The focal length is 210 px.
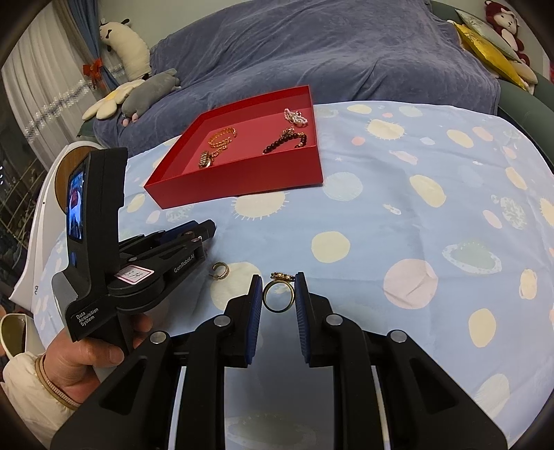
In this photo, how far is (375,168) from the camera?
0.749 feet

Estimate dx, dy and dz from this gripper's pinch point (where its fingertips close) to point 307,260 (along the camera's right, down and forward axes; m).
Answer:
(0.025, -0.006, 0.053)

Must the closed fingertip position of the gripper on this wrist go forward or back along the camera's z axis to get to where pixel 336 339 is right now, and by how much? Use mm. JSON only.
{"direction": "back", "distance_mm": 59}

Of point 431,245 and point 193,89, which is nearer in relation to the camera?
point 431,245

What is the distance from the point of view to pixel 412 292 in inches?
5.39

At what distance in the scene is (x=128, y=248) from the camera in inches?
6.31

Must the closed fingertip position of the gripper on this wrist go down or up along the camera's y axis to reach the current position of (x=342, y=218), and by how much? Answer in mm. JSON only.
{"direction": "up", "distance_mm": 43}

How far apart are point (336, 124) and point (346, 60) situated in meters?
0.614

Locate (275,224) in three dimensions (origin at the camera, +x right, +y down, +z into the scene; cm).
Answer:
(-0.2, -0.1, 21.6)

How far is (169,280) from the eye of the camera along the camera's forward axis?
12.3 cm

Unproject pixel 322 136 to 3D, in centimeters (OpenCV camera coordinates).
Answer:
(6.7, -13.2, 29.6)

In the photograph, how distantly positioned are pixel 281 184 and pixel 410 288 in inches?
6.63

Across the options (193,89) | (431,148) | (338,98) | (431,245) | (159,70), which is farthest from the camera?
(159,70)

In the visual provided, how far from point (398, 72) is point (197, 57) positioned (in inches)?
48.24

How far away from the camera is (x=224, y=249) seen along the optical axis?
21.3 centimetres

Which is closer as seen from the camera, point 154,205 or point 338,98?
point 154,205

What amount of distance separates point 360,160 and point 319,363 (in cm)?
23.9

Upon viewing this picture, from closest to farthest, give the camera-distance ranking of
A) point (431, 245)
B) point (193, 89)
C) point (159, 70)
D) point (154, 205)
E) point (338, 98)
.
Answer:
point (431, 245)
point (154, 205)
point (338, 98)
point (193, 89)
point (159, 70)

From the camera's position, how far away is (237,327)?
0.256 ft

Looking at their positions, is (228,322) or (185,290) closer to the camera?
(228,322)

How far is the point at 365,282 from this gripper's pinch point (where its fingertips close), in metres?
0.074

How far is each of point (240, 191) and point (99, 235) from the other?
0.582 ft

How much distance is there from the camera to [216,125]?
41.5 cm

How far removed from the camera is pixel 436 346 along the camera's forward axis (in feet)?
0.343

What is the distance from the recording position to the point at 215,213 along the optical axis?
0.823ft

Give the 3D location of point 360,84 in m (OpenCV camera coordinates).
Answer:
(0.314, -0.524, 0.629)

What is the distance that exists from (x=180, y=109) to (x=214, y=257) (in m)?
0.920
